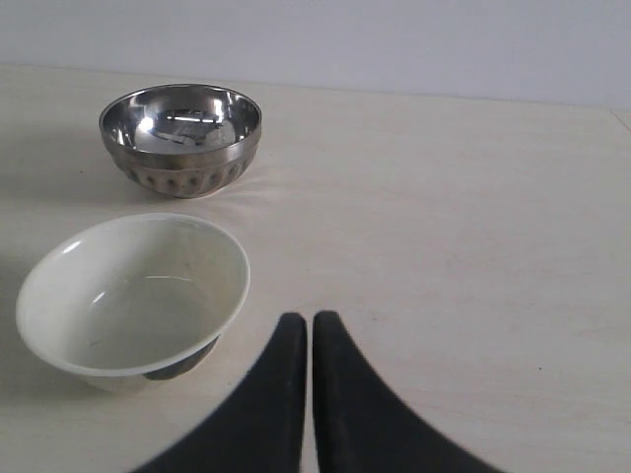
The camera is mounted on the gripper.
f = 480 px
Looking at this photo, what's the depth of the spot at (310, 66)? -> 655mm
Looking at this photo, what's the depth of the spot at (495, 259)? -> 404mm
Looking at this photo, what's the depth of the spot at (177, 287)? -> 349mm
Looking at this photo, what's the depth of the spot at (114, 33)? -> 642mm
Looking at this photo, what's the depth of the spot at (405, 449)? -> 64mm
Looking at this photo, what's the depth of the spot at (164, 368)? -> 250mm
